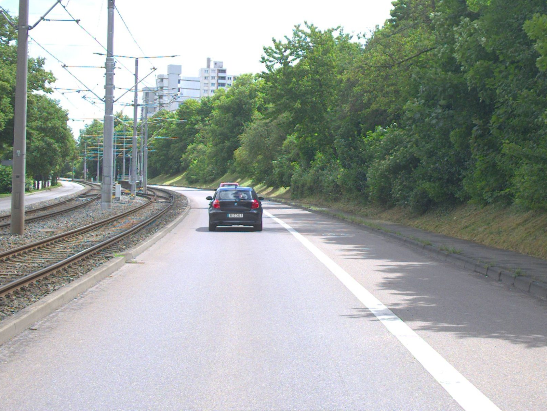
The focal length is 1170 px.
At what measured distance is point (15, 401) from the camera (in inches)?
321

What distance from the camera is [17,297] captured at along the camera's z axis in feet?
53.0

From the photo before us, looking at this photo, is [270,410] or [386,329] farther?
[386,329]

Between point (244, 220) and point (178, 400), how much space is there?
90.6 ft

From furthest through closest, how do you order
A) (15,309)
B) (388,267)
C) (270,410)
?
(388,267)
(15,309)
(270,410)

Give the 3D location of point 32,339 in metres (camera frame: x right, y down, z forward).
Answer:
(-2.34, 1.30, 11.41)

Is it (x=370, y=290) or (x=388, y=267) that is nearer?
(x=370, y=290)

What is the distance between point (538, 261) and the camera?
21889mm

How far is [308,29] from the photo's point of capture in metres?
69.4

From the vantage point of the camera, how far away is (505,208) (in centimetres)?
3204

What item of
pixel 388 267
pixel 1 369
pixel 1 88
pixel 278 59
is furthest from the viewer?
pixel 1 88

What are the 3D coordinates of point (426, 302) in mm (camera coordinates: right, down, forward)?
(2057, 1291, 15761)

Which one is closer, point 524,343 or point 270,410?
point 270,410

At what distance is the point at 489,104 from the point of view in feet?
108

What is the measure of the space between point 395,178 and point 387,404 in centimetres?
3484

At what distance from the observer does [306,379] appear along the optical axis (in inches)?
367

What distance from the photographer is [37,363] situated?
32.4ft

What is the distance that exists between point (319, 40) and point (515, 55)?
43.4 metres

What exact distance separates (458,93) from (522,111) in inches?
134

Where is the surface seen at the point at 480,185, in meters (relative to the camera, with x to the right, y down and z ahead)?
(5.98, -0.56, 33.76)

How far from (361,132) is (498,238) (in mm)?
27907

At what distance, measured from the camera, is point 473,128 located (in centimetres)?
3306

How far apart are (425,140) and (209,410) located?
3210 cm
